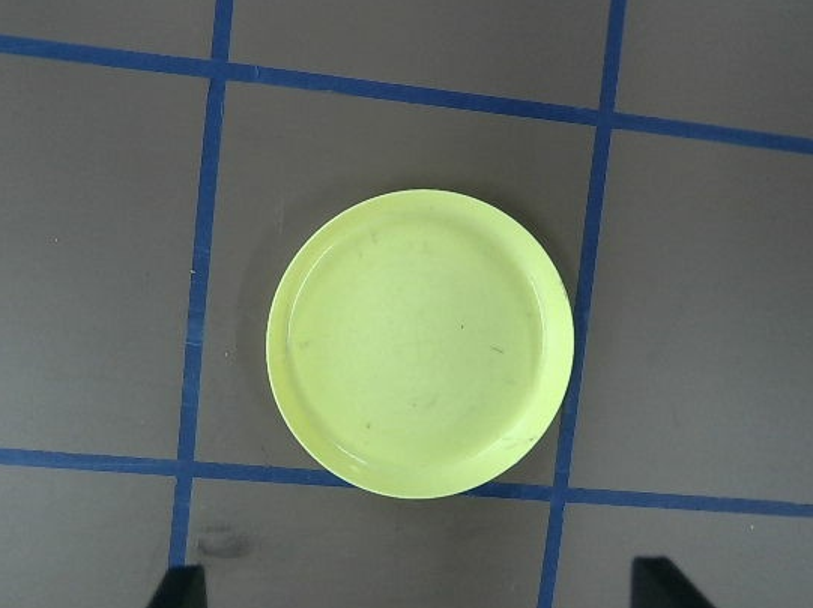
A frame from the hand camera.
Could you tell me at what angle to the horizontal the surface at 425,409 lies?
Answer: About 1°
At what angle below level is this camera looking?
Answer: About 80°
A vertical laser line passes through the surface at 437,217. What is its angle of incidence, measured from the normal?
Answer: About 21°
